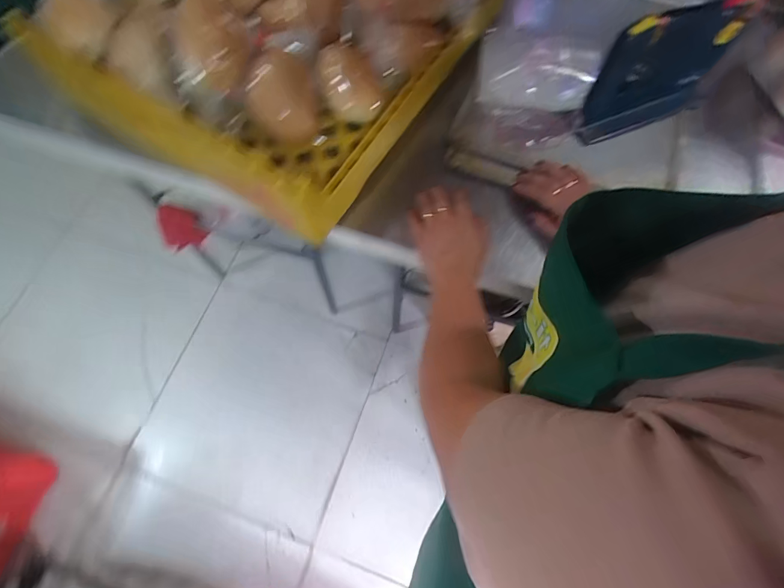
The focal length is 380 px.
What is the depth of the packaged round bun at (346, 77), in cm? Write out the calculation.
Edges: (349, 44), (349, 122)
Real size ~ 11.4 cm
Size in pixels = 122 - 44 = 78 px
Depth = focal length * real size / size in pixels = 380 * 11.4 / 78 = 55.5 cm
